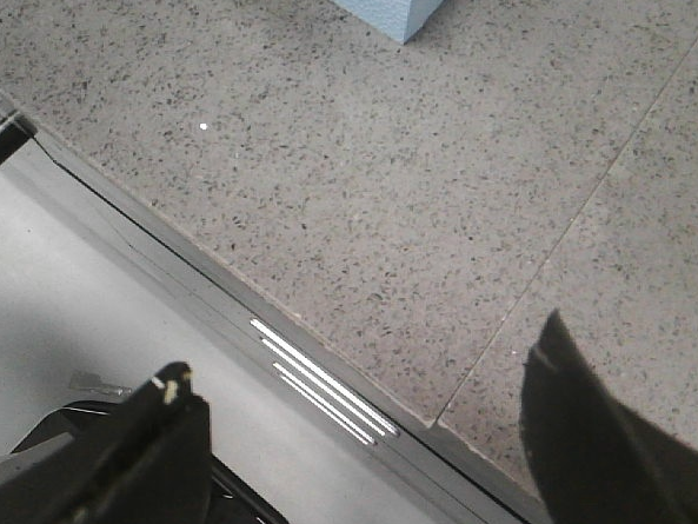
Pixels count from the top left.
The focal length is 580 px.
estimated depth of pixel (399, 150) - 0.30 m.
depth to pixel (376, 22) - 0.32 m.
pixel (81, 357) depth (from camera) - 1.16 m.
measured distance pixel (210, 80) to pixel (574, 172) - 0.20 m.
pixel (124, 472) depth - 0.08 m.
pixel (574, 172) depth (from camera) - 0.30 m.
